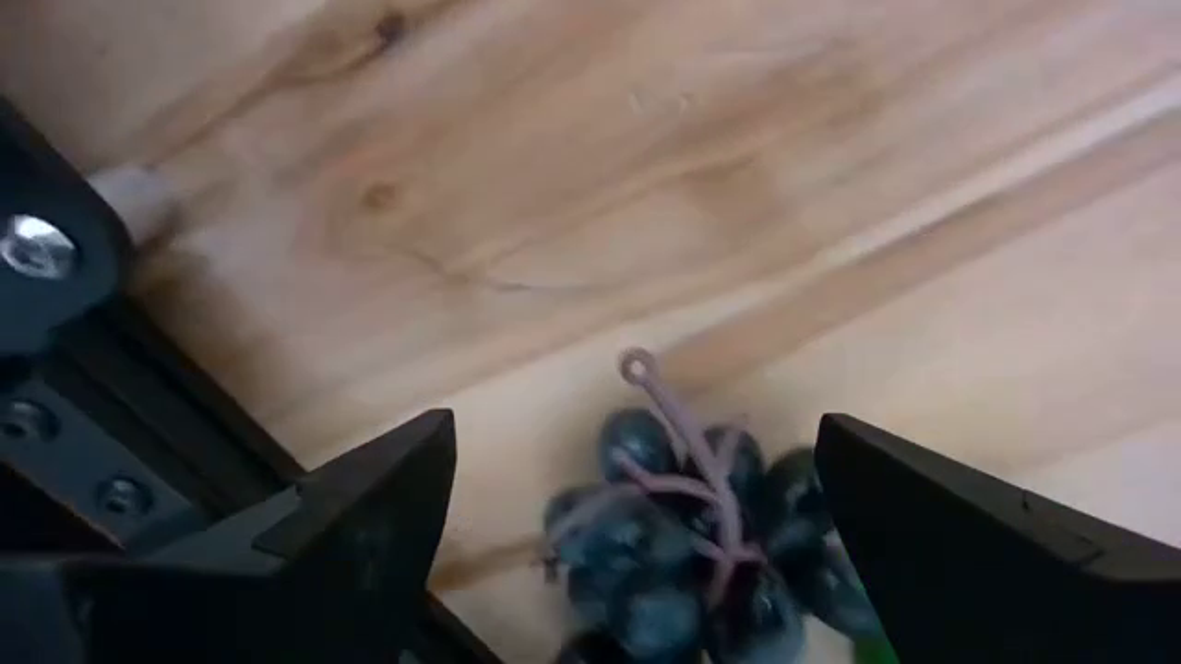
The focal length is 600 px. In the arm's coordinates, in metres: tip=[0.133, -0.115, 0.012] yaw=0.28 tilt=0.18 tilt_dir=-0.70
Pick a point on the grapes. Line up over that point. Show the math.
Grapes: pixel (678, 532)
Spot straight below the gripper: (626, 361)
Gap right in the picture: about 0.007 m
Gap up in the picture: about -0.024 m
Picture right, in the arm's axes = (cos(yaw), sin(yaw)) = (cos(0.28), sin(0.28)) = (0.961, 0.276)
Picture up, in the arm's axes = (-sin(yaw), cos(yaw)) = (-0.276, 0.961)
Move = gap right * picture right + gap up * picture up = 0.007 * (0.961, 0.276) + (-0.024) * (-0.276, 0.961) = (0.013, -0.021) m
Goal = tip + move = (0.133, -0.115) + (0.013, -0.021) = (0.146, -0.136) m
Distance to move = sqrt(0.013^2 + (-0.021)^2) = 0.025 m
Lined up already (within 0.02 m)? 0.025 >= 0.02, so no
